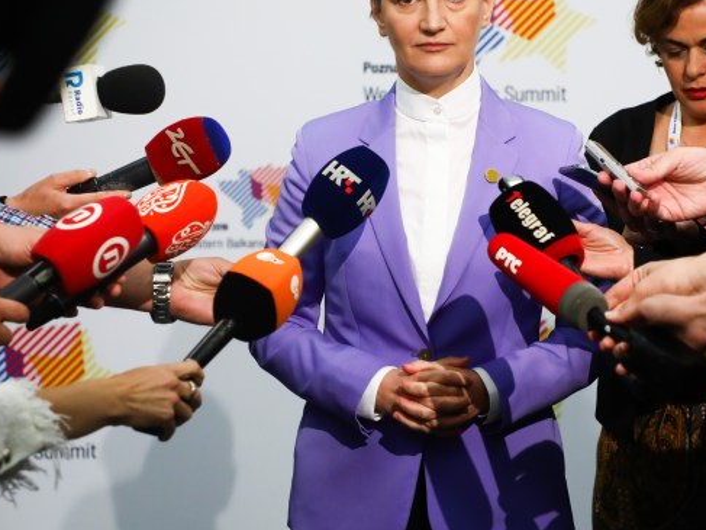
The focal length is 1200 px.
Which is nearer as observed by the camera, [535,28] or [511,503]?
[511,503]

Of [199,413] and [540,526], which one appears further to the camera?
[199,413]

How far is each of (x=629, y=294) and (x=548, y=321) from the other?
179 cm

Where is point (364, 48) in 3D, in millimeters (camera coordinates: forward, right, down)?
(3698, 36, -664)

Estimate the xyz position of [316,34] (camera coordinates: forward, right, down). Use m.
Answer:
(3.72, -0.11, -0.71)

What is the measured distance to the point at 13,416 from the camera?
4.64ft

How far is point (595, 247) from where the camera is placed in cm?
206

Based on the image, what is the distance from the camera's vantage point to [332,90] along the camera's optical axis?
146 inches

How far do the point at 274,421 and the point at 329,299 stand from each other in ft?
5.51

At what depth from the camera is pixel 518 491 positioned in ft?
6.83

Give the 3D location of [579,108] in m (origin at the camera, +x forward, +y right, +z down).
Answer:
(3.65, 0.69, -0.48)

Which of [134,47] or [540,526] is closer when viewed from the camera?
[540,526]

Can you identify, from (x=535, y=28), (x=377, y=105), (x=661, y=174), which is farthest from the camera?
(x=535, y=28)

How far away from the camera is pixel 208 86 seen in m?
3.74

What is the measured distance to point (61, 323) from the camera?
383 cm

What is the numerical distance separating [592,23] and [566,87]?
21cm

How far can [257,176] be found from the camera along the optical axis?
3751mm

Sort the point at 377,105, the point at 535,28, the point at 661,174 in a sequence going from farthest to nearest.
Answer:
1. the point at 535,28
2. the point at 377,105
3. the point at 661,174

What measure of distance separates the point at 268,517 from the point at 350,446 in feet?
5.92

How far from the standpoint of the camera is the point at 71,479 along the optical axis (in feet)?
12.7

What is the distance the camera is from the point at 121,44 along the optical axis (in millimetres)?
3782

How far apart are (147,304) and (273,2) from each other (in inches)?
67.4

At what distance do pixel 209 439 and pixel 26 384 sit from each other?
2.41 meters
